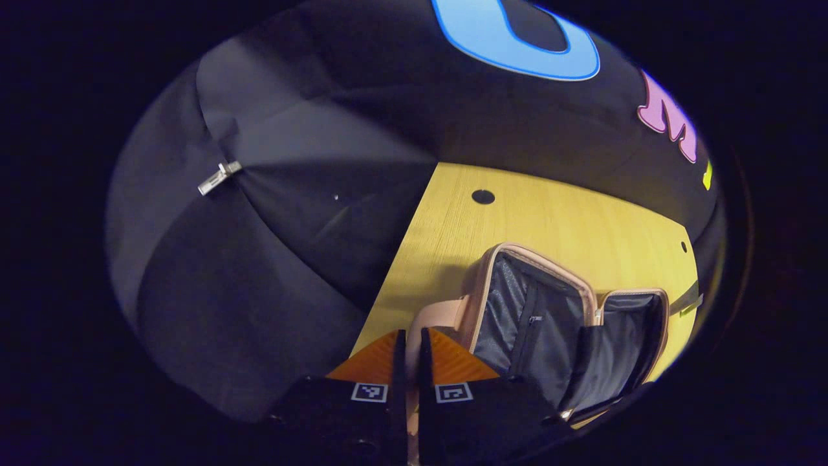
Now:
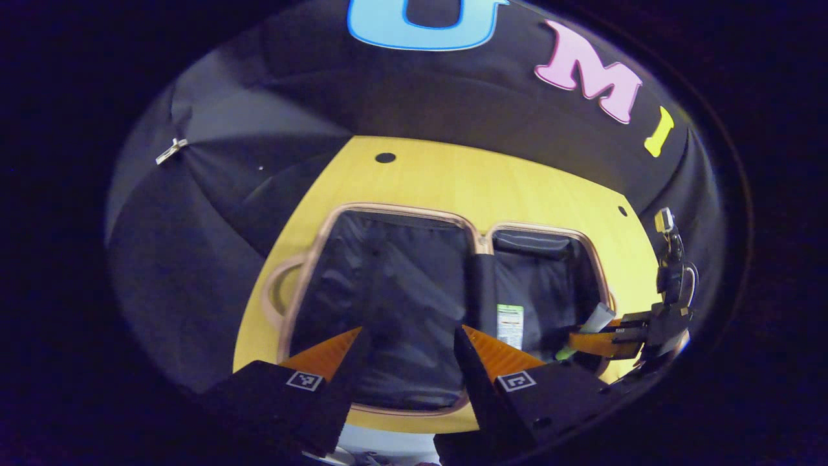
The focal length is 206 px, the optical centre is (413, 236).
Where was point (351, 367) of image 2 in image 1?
on the gripper
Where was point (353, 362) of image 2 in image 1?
on the gripper
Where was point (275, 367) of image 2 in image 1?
on the gripper
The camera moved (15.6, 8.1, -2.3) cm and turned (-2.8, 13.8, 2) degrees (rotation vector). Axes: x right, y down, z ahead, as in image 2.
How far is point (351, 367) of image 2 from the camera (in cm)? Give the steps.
Same point in image 1: it moves with the camera, so can't triangulate
Depth ≈ 8.4 cm
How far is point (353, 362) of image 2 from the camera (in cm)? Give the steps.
Same point in image 1: it moves with the camera, so can't triangulate
Depth ≈ 9.0 cm
